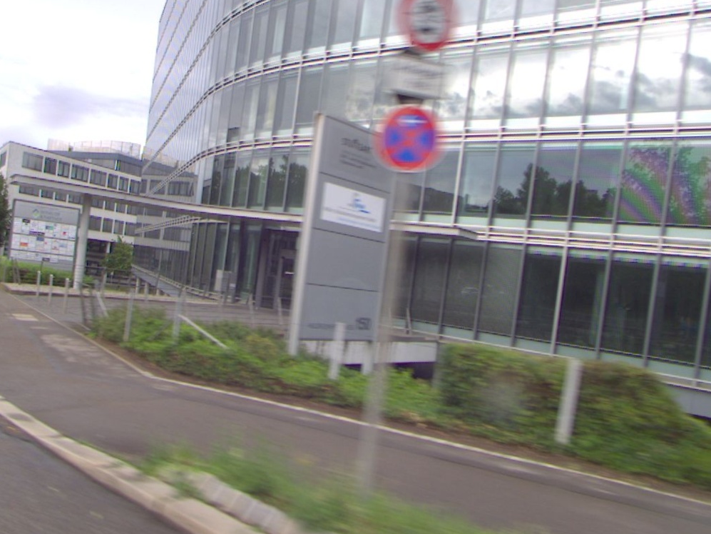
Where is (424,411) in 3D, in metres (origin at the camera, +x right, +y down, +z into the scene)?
(0.80, 1.65, 8.44)

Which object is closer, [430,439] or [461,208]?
[430,439]

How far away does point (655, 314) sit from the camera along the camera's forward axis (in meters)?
23.3

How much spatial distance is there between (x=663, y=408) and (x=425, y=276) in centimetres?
2033

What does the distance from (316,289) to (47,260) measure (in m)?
23.6

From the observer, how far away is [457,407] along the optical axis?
8339 mm

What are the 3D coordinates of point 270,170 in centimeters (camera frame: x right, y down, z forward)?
(-408, -437, 3333)

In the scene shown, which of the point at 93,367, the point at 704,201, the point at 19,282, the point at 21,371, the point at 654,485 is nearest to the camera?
the point at 654,485

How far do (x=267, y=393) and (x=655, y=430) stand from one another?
14.5 ft

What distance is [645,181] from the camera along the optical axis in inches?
936

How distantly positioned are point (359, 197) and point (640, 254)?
13251mm

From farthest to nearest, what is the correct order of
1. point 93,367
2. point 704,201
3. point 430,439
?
point 704,201, point 93,367, point 430,439

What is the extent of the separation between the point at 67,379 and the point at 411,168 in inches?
239

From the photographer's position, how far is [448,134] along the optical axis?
453cm

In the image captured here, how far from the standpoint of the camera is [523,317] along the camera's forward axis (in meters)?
25.8

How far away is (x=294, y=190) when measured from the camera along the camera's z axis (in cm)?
3893

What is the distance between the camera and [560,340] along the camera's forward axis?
24.8m

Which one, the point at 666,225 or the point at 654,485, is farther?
the point at 666,225

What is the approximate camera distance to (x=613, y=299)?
949 inches

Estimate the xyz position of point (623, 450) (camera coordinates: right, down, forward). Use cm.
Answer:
(267, 178, 741)

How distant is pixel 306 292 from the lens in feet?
42.8

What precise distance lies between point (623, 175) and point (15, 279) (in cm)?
2227

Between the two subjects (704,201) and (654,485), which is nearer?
(654,485)
